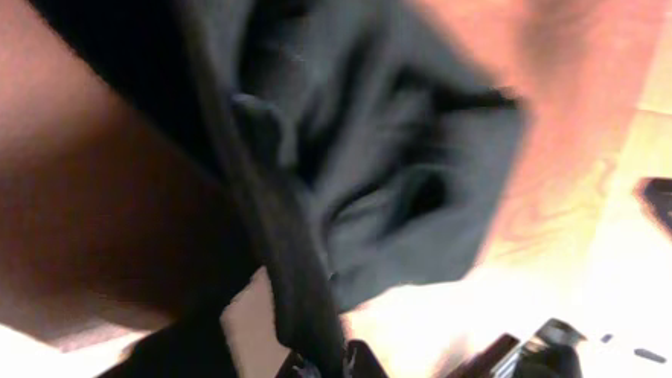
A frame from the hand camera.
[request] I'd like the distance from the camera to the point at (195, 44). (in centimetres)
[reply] 17.5
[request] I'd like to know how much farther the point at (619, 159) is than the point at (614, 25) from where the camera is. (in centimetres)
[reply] 27.5
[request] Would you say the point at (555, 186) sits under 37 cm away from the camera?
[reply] no
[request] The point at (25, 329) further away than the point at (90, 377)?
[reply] no
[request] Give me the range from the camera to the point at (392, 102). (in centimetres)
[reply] 28.5
